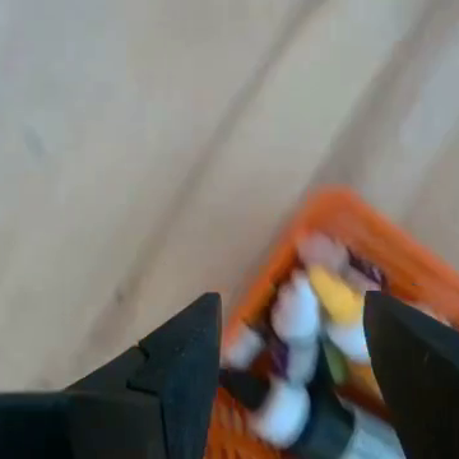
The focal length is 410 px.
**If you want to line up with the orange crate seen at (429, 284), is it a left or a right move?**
right

